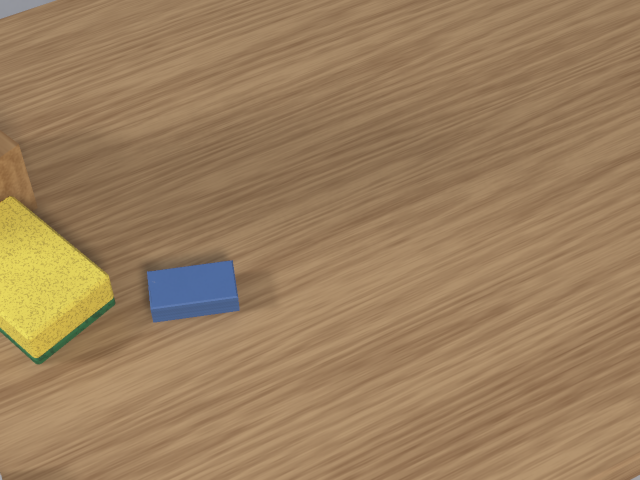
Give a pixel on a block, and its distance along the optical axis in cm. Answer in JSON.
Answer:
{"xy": [192, 291], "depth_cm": 71.0}

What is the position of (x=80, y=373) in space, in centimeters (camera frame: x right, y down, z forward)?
(-13.7, 7.6, 69.4)

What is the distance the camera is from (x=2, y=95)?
0.83 meters

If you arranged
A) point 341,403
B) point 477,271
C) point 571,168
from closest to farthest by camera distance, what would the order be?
point 341,403, point 477,271, point 571,168

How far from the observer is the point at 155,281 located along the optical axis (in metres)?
0.71

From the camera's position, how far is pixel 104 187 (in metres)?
0.78

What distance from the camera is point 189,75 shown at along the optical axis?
0.84 metres

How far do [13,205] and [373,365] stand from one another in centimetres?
23.8

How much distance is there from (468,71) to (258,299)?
0.781 ft

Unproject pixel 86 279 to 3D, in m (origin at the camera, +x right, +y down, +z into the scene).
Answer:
(-0.135, 0.023, 0.699)

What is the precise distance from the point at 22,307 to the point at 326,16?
1.071ft

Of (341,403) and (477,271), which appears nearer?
(341,403)

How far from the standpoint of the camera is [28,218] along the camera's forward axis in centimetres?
72.7

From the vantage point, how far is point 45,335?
2.244 feet

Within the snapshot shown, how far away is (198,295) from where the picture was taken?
708 millimetres

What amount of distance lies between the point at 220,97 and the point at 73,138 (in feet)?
0.34

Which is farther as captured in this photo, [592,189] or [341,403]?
[592,189]

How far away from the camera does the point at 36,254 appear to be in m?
0.71
